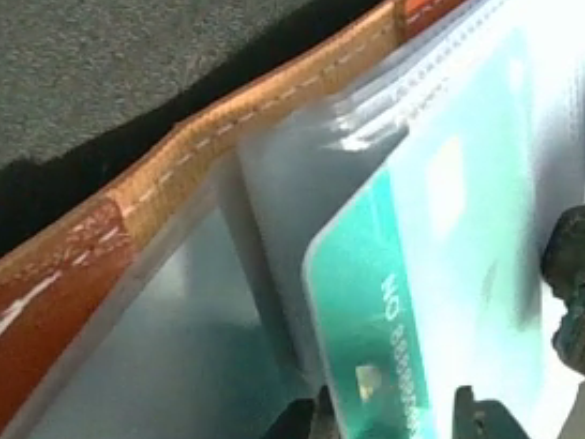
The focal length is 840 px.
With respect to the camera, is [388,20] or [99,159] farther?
[388,20]

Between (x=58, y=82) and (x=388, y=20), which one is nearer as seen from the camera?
(x=58, y=82)

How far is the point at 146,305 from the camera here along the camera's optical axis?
0.257 ft

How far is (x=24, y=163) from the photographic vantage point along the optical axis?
0.236 ft

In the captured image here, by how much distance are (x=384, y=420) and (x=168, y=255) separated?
35 mm

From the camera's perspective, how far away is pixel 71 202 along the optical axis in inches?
3.00

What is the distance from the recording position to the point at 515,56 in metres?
0.106

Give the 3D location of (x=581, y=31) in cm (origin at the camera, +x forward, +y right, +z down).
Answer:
(12.1, 4.4, -2.8)

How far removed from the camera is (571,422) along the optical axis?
7.35 inches

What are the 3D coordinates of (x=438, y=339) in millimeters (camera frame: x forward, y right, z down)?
(105, 18, 15)

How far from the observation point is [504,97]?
0.350ft

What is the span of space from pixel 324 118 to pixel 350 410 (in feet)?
0.104

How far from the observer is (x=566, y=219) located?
5.16 inches

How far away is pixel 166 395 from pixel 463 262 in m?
0.043

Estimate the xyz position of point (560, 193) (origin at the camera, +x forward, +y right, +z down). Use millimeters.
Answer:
(131, 43, -4)

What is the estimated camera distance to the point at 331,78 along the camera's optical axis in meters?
0.092

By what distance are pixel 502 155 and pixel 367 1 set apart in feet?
0.091

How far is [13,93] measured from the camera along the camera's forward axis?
0.070 m

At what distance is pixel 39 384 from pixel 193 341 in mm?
16
